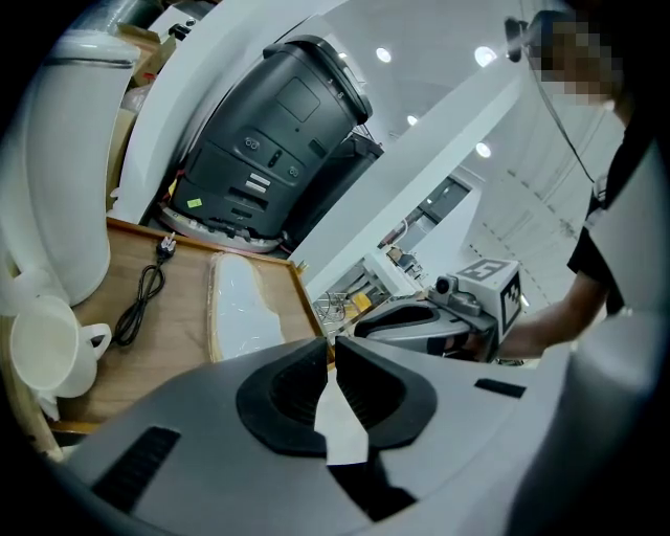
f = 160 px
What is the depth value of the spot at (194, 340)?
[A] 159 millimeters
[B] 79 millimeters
A

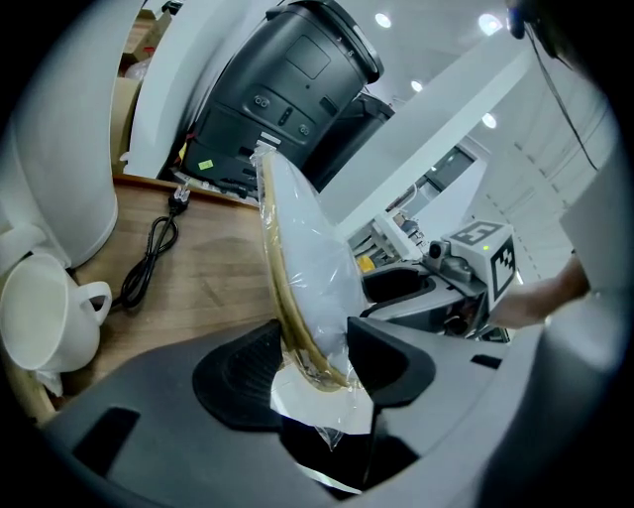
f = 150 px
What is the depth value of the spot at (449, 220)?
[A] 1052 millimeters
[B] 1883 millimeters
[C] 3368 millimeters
C

